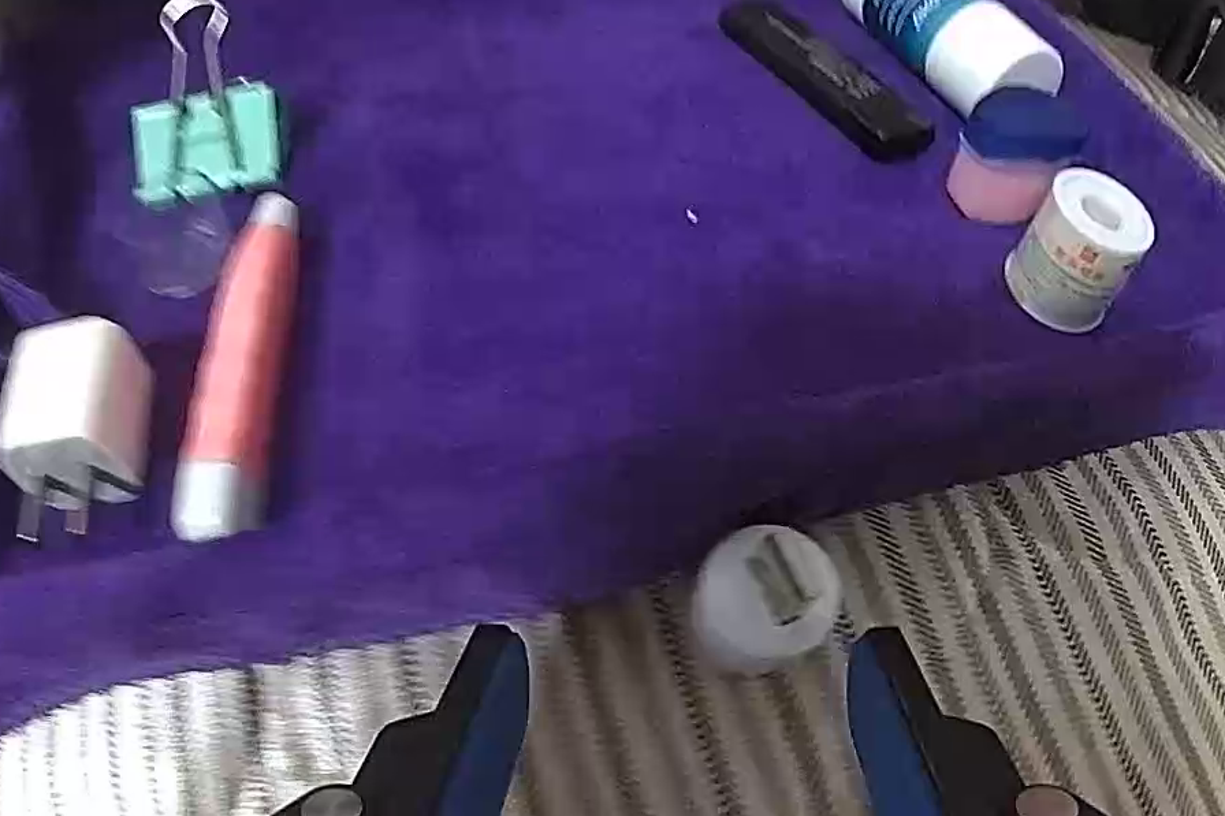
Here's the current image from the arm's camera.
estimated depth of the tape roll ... 7 inches.
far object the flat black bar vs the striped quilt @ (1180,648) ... The flat black bar.
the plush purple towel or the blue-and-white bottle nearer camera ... The plush purple towel.
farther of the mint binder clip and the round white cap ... The mint binder clip.
